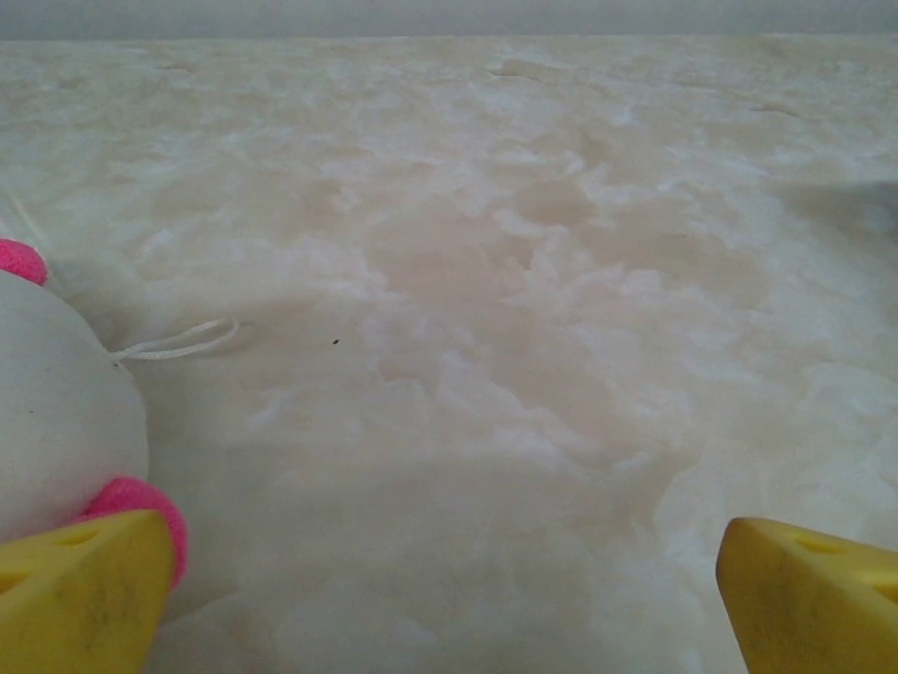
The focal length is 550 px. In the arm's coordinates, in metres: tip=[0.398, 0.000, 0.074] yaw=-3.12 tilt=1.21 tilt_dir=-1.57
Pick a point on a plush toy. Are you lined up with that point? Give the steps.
Plush toy: at (73, 421)
Spot straight below the gripper: (430, 643)
Offset right in the image: about -0.075 m
Offset up in the image: about 0.025 m
Image right, in the arm's axes = (cos(yaw), sin(yaw)) = (cos(-3.12), sin(-3.12)) = (-1.000, -0.022)
Image up, in the arm's axes = (-sin(yaw), cos(yaw)) = (0.022, -1.000)
Move = offset right * image right + offset up * image up = -0.075 * (-1.000, -0.022) + 0.025 * (0.022, -1.000) = (0.076, -0.023) m
Target = tip + move = (0.398, 0.000) + (0.076, -0.023) = (0.474, -0.023) m
Length of the move = sqrt(0.076^2 + (-0.023)^2) = 0.079 m
Lined up (within 0.02 m)? 0.079 >= 0.02, so no
